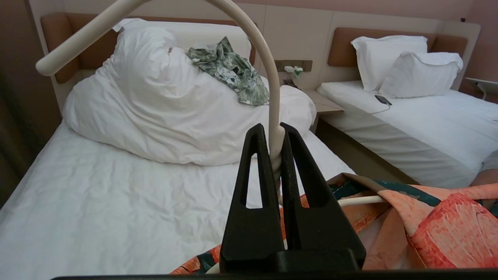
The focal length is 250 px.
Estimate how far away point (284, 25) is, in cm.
178.5
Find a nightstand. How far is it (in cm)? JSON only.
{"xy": [323, 102], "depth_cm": 188.2}
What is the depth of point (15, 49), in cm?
117.2
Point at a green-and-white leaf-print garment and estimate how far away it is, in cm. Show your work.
Position in the image: (229, 70)
Edge pixels: (207, 48), (260, 105)
Apparent size = √((260 - 207)² + (105 - 48)²) = 78 px
Real size ≈ 31.9 cm
Depth = focal length · real size / apparent size = 250 · 31.9 / 78 = 102.2 cm
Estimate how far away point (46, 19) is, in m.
1.106
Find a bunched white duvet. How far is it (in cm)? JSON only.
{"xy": [163, 105], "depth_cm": 92.0}
